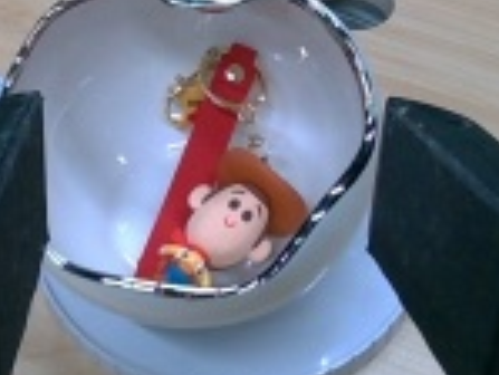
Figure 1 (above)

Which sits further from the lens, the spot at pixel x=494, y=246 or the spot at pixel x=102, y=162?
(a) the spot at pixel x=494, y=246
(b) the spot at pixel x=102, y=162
(b)

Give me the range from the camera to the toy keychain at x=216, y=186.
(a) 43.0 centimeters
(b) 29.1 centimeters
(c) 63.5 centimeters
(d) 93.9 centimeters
(b)

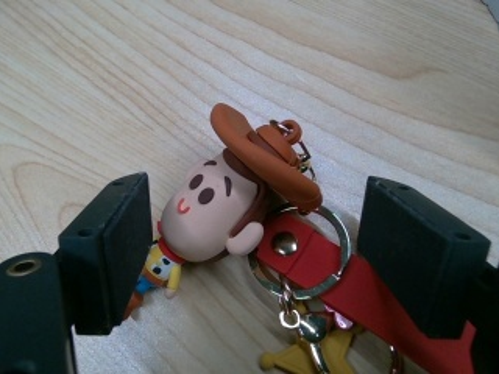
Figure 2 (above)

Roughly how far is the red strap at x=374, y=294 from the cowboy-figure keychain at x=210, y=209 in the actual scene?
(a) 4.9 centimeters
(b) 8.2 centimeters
(a)

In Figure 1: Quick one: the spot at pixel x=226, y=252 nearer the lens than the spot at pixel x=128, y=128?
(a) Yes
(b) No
(a)

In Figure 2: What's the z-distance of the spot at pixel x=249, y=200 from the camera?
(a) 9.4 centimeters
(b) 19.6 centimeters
(a)

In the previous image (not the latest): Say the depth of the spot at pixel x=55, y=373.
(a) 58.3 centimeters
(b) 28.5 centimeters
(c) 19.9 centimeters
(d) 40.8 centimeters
(b)

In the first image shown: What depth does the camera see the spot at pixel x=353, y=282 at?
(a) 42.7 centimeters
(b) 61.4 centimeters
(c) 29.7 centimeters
(c)

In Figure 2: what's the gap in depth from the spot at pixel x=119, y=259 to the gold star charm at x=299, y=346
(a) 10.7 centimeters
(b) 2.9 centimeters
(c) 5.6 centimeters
(b)

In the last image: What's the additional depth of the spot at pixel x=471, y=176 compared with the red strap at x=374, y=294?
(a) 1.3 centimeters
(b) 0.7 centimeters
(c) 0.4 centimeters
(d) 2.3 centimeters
(d)

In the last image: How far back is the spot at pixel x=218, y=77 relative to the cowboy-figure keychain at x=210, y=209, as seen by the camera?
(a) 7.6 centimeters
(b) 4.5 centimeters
(b)

